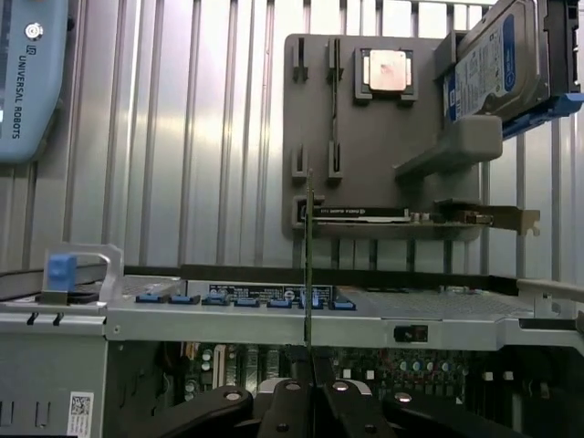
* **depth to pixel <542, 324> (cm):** 22.5
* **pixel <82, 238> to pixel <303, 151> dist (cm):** 24.2
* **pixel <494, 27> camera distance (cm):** 28.6
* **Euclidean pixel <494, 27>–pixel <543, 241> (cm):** 23.0
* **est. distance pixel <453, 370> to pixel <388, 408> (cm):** 30.2
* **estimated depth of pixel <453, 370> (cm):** 35.3
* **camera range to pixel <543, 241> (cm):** 38.5
